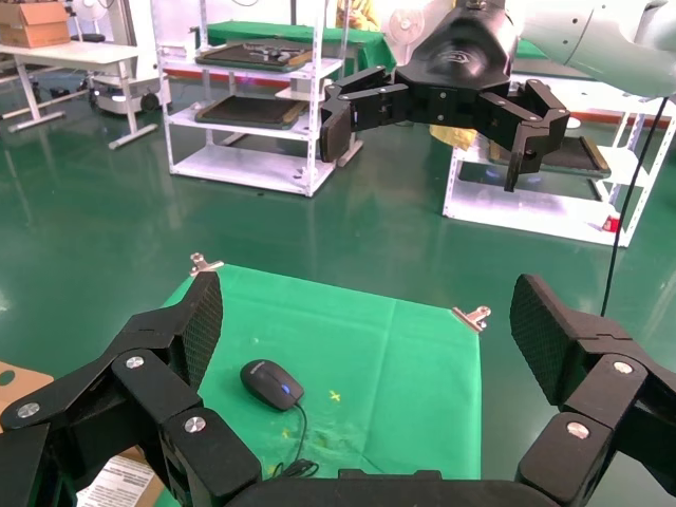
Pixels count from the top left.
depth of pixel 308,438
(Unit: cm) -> roughly 63.9 cm
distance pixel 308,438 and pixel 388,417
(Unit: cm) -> roughly 12.1 cm
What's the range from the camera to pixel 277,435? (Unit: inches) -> roughly 25.2 in
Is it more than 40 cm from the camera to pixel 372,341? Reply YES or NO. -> YES
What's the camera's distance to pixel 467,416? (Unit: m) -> roughly 0.680 m
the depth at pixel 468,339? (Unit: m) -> roughly 0.821 m
